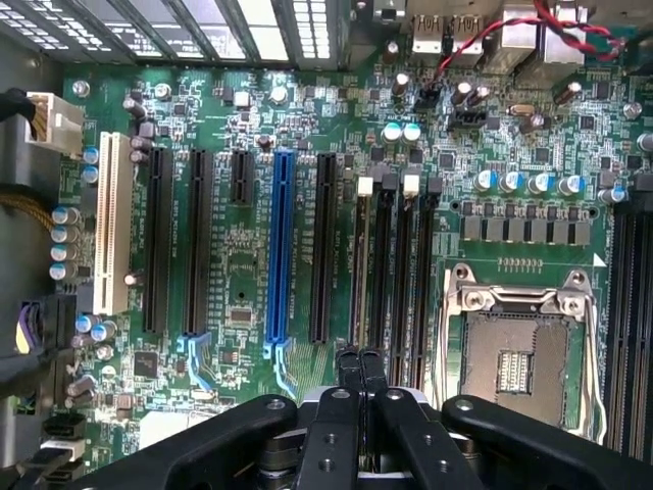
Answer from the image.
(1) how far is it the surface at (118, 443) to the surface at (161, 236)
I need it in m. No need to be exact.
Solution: It comes to 0.11 m.
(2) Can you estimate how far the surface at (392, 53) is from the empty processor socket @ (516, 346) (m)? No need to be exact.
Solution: Straight line: 0.15 m.
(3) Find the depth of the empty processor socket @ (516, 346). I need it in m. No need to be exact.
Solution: I'd say 0.19 m.
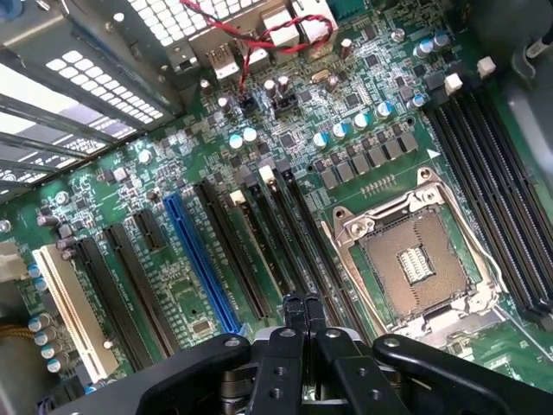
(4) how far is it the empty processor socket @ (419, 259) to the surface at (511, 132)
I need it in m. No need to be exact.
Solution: It comes to 0.10 m.
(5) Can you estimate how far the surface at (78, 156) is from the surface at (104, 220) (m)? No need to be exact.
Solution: Straight line: 0.04 m.
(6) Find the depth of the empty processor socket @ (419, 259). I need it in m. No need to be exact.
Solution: I'd say 0.20 m.
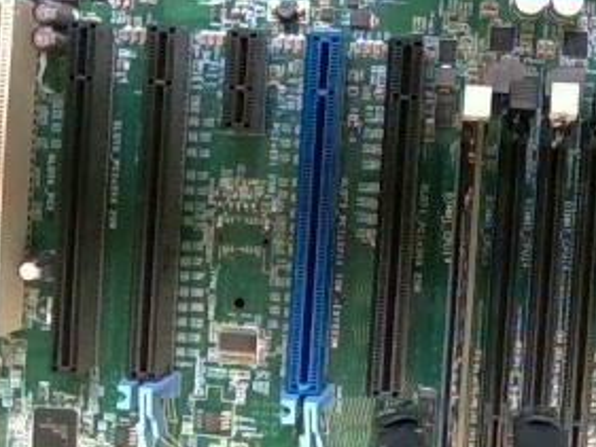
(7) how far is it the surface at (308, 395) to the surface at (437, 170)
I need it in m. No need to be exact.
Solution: It comes to 0.07 m.
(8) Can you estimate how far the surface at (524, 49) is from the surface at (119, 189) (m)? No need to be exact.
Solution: Straight line: 0.11 m.
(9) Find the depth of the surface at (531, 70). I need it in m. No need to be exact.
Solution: I'd say 0.21 m.
